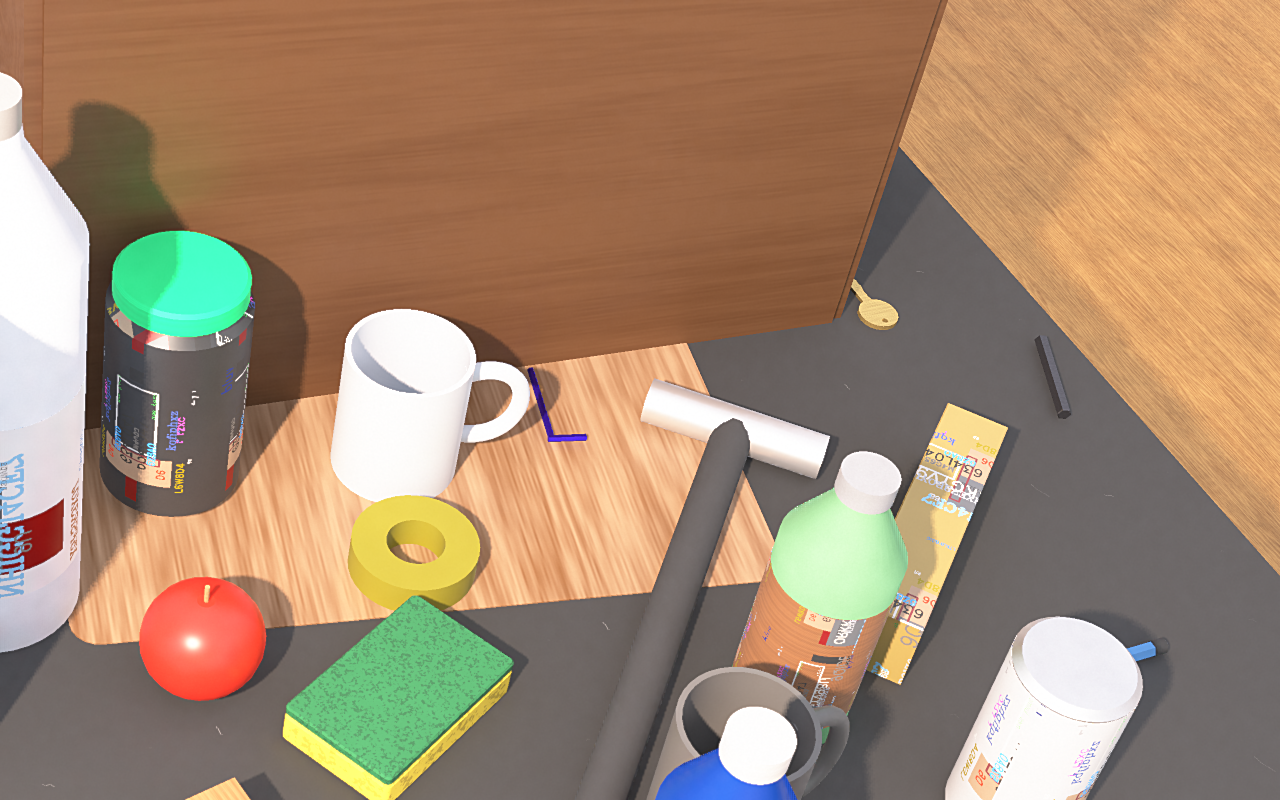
How far away from the viewer does pixel (x=996, y=699) sit (inches)?
Answer:
Around 41.7 inches
How far does the mug seen at (x=408, y=426) lie from the point of view of this shot (inches)?
Answer:
Around 45.7 inches
What's the distance between the jar seen at (x=175, y=373) and the mug seen at (x=408, y=426) (inches)?
Answer:
Around 5.4 inches
which is nearer, the jar seen at (x=175, y=373) or pixel (x=1119, y=510)
Answer:
The jar seen at (x=175, y=373)
Estimate the distance that separates the can seen at (x=1049, y=715) and pixel (x=996, y=699). [inches]
Answer:
Around 1.5 inches
Checking: how far is the can seen at (x=1049, y=715) from my camera right now (inches)?
Answer:
Around 40.5 inches
Depth-wise, how much farther is pixel (x=888, y=206) than pixel (x=302, y=519) (inches)?
Answer:
Around 12.7 inches
How far are pixel (x=888, y=206) and pixel (x=1119, y=510) from each other (inches)?
Answer:
Around 11.8 inches
